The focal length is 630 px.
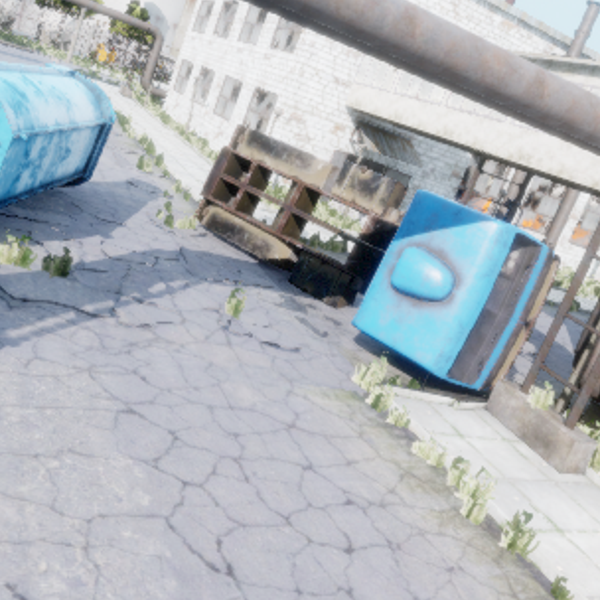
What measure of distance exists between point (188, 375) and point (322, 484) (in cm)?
237

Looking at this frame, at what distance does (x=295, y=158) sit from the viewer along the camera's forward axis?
14983mm

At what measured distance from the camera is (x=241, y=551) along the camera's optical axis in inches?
243

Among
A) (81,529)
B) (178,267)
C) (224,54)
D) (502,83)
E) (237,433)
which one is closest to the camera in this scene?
(81,529)

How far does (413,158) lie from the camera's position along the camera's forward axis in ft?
91.4

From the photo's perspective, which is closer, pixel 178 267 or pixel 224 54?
pixel 178 267

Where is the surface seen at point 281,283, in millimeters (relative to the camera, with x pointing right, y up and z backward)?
(-450, 467, -14526)

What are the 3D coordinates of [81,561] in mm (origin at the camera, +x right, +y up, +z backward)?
(-1756, -2042, -5326)

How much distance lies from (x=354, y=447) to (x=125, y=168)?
562 inches

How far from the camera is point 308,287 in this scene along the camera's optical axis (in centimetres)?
1452

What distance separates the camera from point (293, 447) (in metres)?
8.19

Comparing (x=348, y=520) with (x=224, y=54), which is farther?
(x=224, y=54)

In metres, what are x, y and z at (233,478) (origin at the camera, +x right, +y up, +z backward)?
(-0.73, -1.86, -7.12)

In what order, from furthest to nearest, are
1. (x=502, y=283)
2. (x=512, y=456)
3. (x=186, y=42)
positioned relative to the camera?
(x=186, y=42) > (x=502, y=283) > (x=512, y=456)

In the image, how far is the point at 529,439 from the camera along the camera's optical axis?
36.4 feet

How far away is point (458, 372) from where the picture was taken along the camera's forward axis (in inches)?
464

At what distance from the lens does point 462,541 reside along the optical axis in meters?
7.75

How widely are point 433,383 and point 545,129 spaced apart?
5.18m

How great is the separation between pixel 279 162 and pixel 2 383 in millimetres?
9635

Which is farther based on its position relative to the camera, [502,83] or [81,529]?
[502,83]

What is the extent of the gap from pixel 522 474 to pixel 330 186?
7765 mm

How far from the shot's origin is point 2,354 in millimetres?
7536

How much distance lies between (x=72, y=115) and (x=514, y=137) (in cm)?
1271
